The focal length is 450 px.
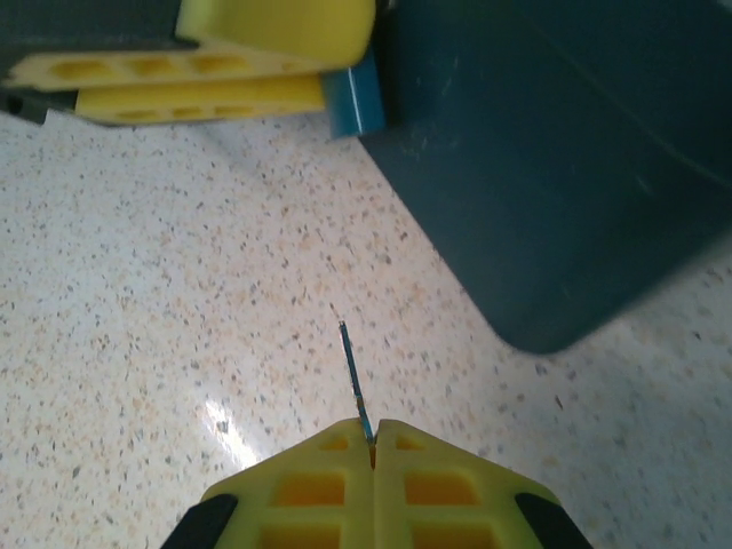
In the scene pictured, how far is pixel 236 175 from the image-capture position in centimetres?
21.6

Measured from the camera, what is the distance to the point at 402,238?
0.596 feet

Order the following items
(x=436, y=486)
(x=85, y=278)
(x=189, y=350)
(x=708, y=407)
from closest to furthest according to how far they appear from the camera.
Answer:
(x=436, y=486) < (x=708, y=407) < (x=189, y=350) < (x=85, y=278)

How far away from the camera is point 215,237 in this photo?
209mm

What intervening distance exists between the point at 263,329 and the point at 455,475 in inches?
5.17

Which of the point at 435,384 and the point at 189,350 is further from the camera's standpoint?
the point at 189,350

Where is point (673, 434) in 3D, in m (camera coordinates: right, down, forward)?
(0.095, 0.048, 0.137)

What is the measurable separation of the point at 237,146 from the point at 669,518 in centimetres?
22.4

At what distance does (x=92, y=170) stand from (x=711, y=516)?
0.308m

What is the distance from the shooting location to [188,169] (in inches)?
8.89

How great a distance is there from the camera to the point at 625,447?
0.459 ft

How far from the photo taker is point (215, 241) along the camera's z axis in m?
0.208

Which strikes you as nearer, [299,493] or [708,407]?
[299,493]

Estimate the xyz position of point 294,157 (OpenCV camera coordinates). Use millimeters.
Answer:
(-34, -57, 208)

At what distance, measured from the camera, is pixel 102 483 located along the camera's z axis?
19.1cm

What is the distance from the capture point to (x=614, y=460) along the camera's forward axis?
14.0cm

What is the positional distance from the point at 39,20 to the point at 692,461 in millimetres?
186
